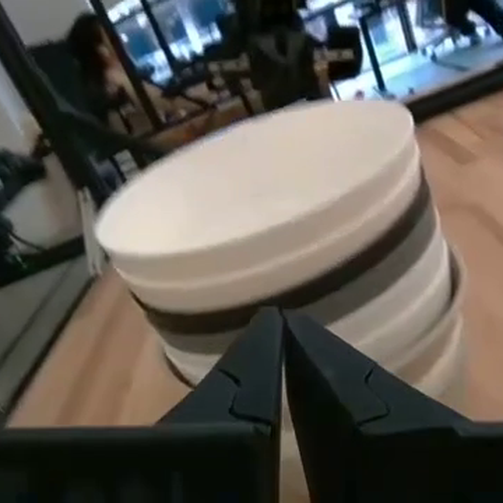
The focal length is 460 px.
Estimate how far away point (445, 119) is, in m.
0.67
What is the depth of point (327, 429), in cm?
7.4
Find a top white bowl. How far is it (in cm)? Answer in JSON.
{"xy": [254, 249], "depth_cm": 15.9}
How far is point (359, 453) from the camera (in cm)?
6.0
